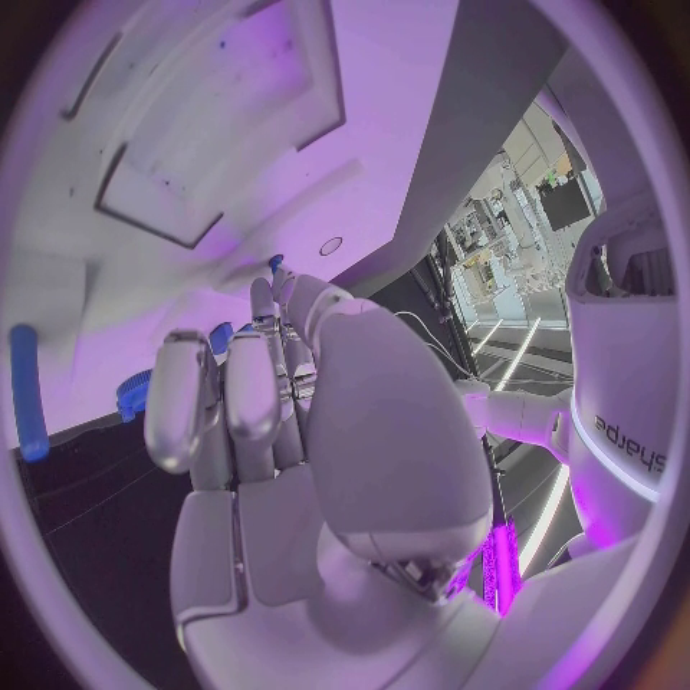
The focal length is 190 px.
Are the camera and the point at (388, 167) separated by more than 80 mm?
Yep
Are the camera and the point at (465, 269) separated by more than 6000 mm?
Nope
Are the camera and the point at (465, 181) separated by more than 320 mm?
Nope
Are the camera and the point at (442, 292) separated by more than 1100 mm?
Nope
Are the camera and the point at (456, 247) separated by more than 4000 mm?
Nope
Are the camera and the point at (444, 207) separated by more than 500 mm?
Nope
